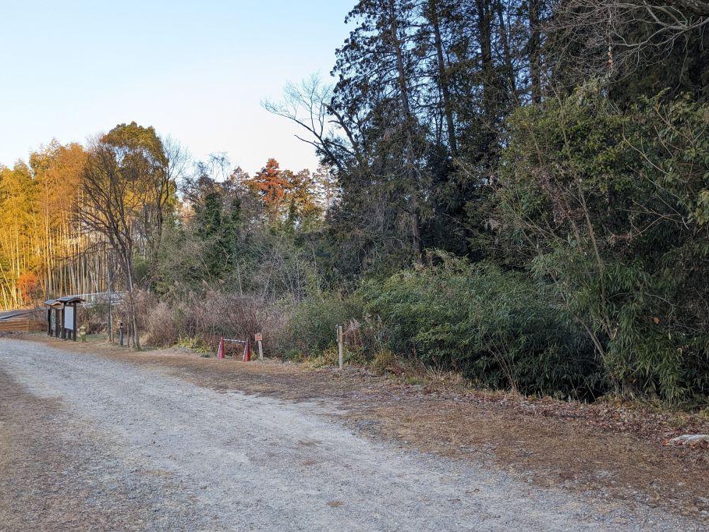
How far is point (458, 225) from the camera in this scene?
20898mm

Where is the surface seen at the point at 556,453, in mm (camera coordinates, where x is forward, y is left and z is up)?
(5695, -1973, -1832)

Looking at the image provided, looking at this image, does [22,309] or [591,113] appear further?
[22,309]

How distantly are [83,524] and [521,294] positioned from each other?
741 cm

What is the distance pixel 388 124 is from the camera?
851 inches

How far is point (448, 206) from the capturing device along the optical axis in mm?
20710

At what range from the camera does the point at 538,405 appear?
320 inches

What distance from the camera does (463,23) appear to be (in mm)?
21446

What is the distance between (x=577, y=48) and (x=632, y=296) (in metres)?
8.73

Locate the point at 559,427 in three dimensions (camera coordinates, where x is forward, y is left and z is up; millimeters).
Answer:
(6751, -2374, -1864)

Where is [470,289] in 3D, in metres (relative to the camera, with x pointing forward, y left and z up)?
(10.51, -2.10, -0.41)

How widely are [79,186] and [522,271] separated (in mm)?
28113

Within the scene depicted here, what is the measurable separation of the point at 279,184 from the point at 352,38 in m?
22.6

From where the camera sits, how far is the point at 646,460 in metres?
5.40

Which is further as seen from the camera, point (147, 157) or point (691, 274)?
point (147, 157)

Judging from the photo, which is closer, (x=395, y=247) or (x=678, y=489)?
(x=678, y=489)

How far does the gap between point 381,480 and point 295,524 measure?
44.8 inches

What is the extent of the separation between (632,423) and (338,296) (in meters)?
8.59

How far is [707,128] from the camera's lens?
6735 mm

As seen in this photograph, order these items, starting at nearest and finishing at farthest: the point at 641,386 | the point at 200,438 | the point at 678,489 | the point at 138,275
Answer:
the point at 678,489, the point at 200,438, the point at 641,386, the point at 138,275

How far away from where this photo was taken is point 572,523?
13.3 ft

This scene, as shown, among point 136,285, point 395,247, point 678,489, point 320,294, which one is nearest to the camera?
point 678,489

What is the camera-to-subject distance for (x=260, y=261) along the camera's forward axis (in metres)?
24.5
